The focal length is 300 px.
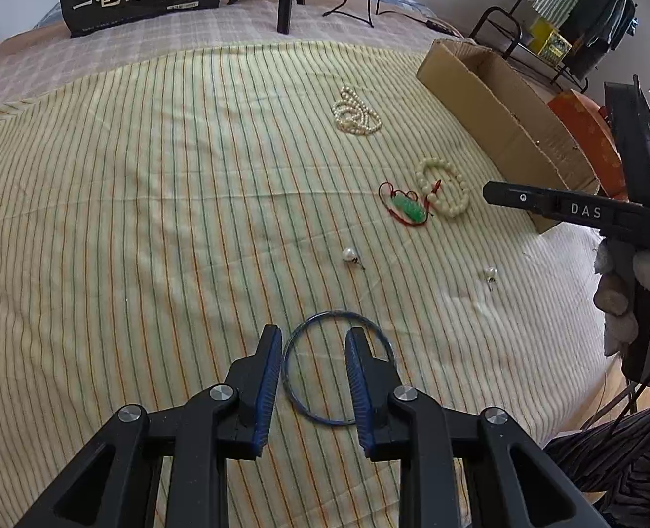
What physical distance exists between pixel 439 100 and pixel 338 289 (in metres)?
0.281

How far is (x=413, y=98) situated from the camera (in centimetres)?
29.6

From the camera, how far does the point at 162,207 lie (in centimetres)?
17.2

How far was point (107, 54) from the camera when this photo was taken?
0.699ft

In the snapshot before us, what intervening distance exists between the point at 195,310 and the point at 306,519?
139 mm

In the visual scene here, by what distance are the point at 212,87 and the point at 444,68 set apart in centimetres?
25.3

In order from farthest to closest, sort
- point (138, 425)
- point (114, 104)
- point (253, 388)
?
1. point (114, 104)
2. point (253, 388)
3. point (138, 425)

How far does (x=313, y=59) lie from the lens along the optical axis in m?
0.278

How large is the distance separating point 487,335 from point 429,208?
0.111 metres

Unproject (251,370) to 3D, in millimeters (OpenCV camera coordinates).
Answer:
(-22, 33, 87)

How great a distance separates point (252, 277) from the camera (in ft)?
0.572

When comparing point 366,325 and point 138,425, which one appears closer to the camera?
point 138,425

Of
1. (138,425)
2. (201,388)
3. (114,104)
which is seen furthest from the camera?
(114,104)

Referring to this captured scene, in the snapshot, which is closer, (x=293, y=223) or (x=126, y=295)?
(x=126, y=295)

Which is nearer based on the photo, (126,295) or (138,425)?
(138,425)

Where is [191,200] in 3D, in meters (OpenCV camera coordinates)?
(-0.086, -0.041, 0.180)

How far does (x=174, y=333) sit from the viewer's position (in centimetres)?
14.9

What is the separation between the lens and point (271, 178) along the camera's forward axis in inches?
7.96

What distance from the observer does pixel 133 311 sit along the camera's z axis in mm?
145

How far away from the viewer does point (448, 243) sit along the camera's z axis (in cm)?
22.8

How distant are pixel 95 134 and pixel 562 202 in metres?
0.335

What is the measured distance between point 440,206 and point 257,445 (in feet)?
0.731

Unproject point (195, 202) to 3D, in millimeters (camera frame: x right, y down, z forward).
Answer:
(-83, -40, 181)
